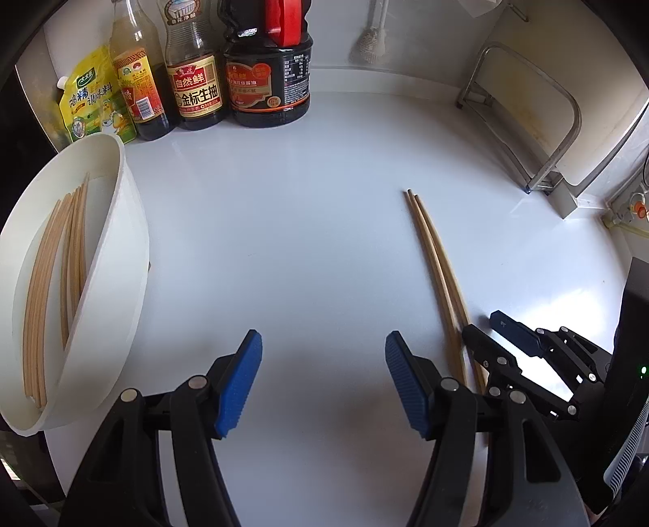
Checking the white bowl at 121,259 against the chopsticks at 436,264, the farther from the camera turns out to be the chopsticks.
Judging by eye, point 130,182 is 13.5 cm from the camera.
The extra depth of point 337,106 over point 403,438 is 14.6 cm.
Going straight from the white bowl at 121,259 to the chopsticks at 436,264 covers 22.9 cm.
The distance from the camera to point 390,182 minus the distance to point 236,368 comes out to 14.1 cm.
